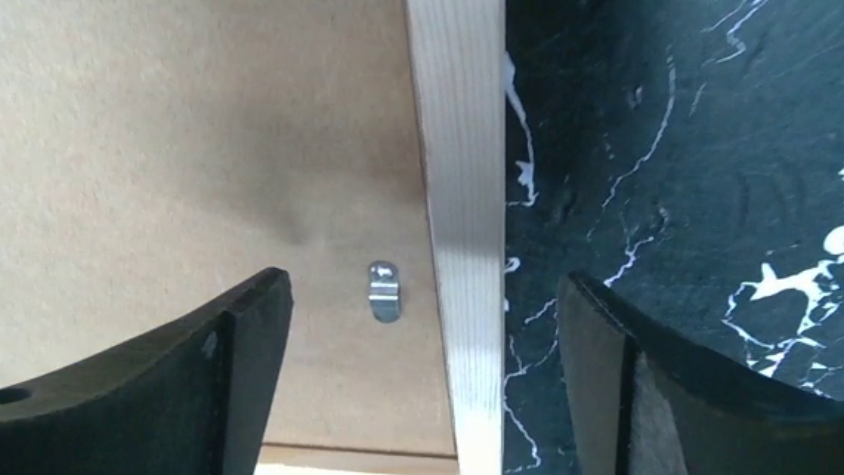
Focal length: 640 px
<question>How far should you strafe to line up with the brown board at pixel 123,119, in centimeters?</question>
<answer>About 6.8 centimeters left.</answer>
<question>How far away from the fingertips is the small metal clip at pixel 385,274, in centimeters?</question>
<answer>That's about 2.0 centimeters.</answer>
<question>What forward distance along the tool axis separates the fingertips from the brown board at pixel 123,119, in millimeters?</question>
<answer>29 millimeters in the pointing direction.</answer>
